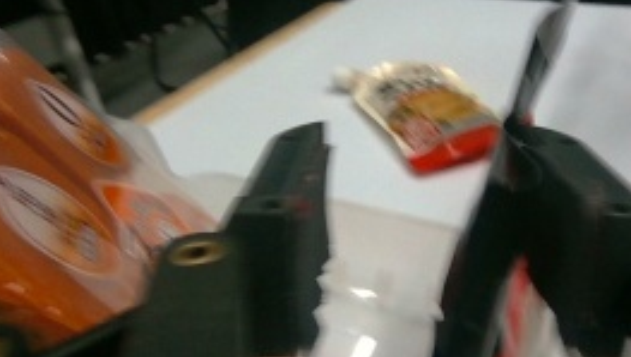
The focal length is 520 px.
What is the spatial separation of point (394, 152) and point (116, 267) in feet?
0.852

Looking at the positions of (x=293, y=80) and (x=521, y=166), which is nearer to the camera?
(x=521, y=166)

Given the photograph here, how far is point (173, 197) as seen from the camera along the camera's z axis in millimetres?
214

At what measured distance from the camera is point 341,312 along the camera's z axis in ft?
0.846

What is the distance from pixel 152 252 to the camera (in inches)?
6.34

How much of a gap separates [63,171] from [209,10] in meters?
2.604

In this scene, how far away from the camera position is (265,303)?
8.1 centimetres

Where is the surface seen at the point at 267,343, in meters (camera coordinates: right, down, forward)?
(-0.007, 0.025, 0.083)

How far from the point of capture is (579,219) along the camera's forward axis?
7.2cm

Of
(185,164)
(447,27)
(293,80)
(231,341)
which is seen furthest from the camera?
(447,27)

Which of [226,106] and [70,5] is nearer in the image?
[226,106]

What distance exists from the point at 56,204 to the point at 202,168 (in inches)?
9.68

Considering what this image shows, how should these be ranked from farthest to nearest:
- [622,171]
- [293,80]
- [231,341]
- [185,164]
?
[293,80]
[185,164]
[622,171]
[231,341]

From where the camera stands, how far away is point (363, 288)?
0.261 m

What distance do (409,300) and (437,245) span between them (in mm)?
41

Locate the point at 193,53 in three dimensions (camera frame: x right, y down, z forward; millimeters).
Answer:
(-535, -555, 2357)

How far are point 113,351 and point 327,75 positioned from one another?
0.442 m

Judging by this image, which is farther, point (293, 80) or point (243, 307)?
point (293, 80)

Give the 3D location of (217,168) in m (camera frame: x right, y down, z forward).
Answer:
(-0.068, -0.007, 0.380)

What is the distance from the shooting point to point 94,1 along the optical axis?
2.267 meters

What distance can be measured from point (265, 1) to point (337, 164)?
1.405m

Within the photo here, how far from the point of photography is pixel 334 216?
0.802 feet

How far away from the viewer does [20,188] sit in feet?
0.428
